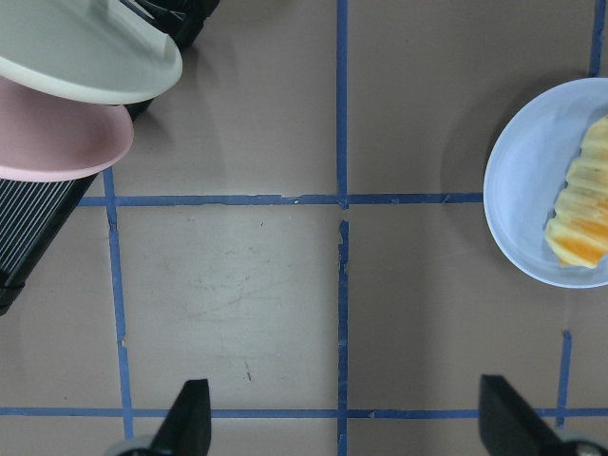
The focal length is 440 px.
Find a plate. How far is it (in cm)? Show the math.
Location: (537, 146)
Edge pixels: (545, 92), (545, 282)
Span in pixels = 282 − 92 = 190 px
Actual span ≈ 18.5 cm
Distance from the camera = focal length × actual span / span in pixels = 440 × 18.5 / 190 = 42.8 cm
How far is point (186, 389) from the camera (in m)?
0.14
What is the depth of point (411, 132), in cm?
44.0
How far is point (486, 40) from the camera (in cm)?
42.4
